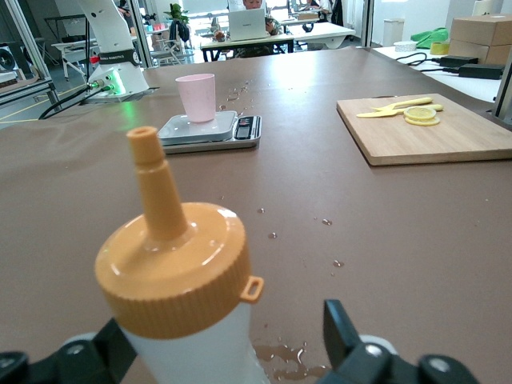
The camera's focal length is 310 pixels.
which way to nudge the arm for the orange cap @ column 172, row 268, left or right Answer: left
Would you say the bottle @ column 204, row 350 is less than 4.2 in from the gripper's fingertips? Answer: yes
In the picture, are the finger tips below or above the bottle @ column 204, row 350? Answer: above
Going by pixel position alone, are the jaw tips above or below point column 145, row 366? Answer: above
